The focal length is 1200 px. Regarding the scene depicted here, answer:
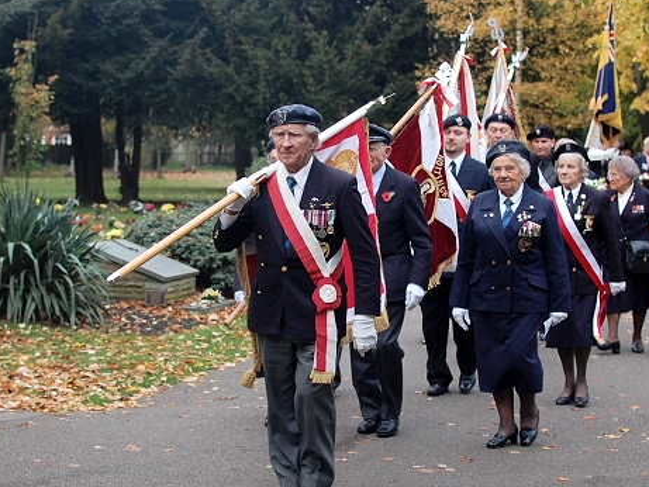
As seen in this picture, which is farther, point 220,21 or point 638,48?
point 220,21

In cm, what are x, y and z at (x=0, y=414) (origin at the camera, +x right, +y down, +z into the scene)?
(-228, 120, 845)

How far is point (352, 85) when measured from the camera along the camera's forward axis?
36.0 m

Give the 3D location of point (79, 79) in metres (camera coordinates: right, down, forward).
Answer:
(-7.42, -4.97, 36.40)

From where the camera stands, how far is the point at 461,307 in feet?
25.9

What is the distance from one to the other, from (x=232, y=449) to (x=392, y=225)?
1.94 metres

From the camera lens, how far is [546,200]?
7.83 meters

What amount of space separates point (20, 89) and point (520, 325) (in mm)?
26617

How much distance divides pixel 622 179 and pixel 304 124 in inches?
264

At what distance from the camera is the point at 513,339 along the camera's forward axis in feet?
24.9

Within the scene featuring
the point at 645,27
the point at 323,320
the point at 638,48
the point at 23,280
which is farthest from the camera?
the point at 638,48

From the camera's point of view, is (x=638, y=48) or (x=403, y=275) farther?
(x=638, y=48)

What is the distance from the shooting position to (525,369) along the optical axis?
7522 mm

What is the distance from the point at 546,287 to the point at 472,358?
2.16 m

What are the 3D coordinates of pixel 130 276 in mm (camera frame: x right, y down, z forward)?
(-2350, 400, 14530)

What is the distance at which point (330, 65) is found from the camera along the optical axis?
36084 mm

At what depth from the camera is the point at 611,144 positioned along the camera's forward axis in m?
17.4

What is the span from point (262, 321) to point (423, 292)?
6.28 feet

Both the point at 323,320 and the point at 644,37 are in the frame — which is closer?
the point at 323,320

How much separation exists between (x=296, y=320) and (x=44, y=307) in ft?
23.3

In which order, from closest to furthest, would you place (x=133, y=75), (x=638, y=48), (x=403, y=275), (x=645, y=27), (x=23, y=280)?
(x=403, y=275)
(x=23, y=280)
(x=645, y=27)
(x=638, y=48)
(x=133, y=75)

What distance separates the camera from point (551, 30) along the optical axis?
3378 centimetres

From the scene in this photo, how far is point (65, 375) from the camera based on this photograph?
10.2 metres
